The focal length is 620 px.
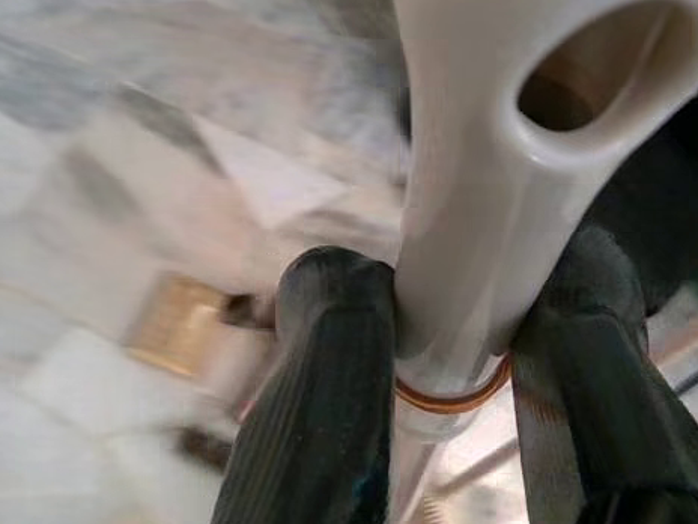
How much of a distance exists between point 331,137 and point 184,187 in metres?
0.34

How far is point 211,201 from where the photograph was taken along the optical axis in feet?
3.34

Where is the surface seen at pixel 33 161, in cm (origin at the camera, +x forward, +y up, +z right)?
(93.3, 14.6, -45.4)

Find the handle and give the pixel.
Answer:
(552,77)

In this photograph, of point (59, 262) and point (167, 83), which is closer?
point (59, 262)

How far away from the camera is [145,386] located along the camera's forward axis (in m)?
0.85

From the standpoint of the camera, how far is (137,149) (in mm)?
1008

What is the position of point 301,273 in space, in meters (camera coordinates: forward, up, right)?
(0.092, -0.002, -0.007)

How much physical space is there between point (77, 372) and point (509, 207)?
866 millimetres

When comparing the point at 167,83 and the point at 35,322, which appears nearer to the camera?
the point at 35,322

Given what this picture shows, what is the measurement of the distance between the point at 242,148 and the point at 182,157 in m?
0.11

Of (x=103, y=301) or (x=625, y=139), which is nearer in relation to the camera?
(x=625, y=139)

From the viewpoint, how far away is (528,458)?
0.07 m

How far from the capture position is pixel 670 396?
0.213 ft

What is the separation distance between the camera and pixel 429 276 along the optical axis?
3.23 inches

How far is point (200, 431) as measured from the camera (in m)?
0.84

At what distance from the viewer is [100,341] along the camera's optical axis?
2.810ft

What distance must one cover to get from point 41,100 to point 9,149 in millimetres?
103
